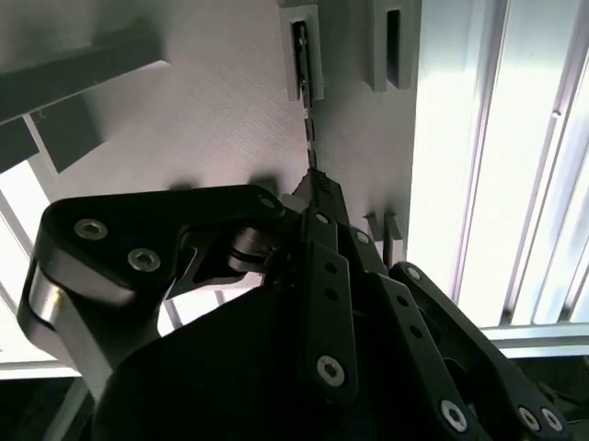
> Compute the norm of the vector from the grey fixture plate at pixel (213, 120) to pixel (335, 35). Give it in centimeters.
7.0
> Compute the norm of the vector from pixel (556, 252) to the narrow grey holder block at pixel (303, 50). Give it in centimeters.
19.9
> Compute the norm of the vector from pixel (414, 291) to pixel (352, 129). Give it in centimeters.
9.4
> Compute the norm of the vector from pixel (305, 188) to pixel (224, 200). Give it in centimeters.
5.4
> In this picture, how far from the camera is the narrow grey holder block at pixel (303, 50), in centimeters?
14.1
